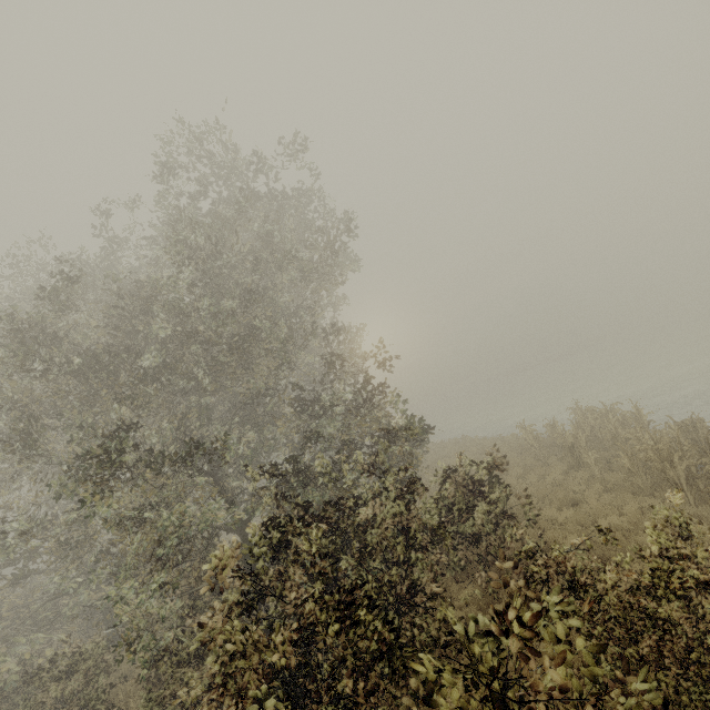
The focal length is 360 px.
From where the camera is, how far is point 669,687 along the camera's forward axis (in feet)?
13.8

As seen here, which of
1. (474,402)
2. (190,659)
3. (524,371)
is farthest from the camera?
(524,371)

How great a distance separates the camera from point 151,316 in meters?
9.27

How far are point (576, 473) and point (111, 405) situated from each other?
15033 millimetres

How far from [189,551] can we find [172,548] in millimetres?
682

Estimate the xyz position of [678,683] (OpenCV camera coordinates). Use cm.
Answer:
(378, 384, 414)

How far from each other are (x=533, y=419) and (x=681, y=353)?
16309mm

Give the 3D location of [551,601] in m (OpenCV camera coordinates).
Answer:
(2.04, 2.56, 3.68)

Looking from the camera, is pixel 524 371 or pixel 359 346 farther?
pixel 524 371

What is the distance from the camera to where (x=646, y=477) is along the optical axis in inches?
453

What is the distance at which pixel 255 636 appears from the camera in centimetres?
331

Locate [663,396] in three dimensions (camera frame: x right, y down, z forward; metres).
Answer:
(17.88, 2.41, 20.55)

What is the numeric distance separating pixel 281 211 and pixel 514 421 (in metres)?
25.9

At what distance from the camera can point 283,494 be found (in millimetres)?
6617

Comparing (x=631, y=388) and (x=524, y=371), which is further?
(x=524, y=371)

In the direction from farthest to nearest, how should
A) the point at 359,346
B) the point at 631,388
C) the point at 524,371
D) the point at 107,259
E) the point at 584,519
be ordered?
the point at 524,371 > the point at 631,388 > the point at 359,346 > the point at 107,259 > the point at 584,519

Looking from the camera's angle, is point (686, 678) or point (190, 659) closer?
point (686, 678)

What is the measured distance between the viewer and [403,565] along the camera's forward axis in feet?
23.3

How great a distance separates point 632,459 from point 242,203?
14.2 m
